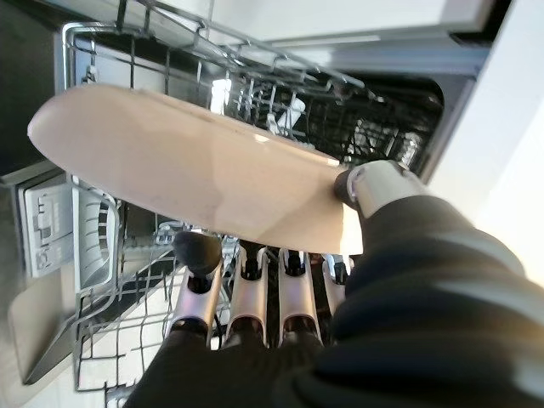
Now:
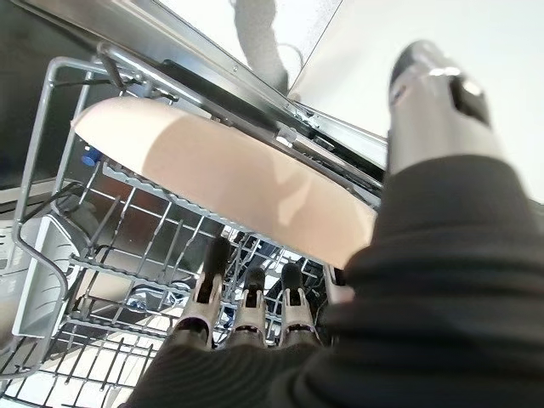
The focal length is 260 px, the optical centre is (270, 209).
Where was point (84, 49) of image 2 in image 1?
[50, 28]
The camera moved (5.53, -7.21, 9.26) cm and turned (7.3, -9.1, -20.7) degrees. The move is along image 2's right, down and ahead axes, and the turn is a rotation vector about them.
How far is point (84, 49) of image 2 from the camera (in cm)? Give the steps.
Match in image 1: (50, 28)
Lens distortion: small
With the camera's turn undone = (50, 28) rotated by (-7.3, 9.1, 20.7) degrees = (183, 39)
Shift in x = 183 − 84 = 99 px
Pixels from centre = 183 − 270 = -87 px
Depth = (focal length × move right − pixels from centre × move ahead) / shift = (260 × 5.53 − (-87) × 9.26) / 99 = (1437.8 − (-805.62)) / 99 = 2243.42 / 99 = 22.7 cm
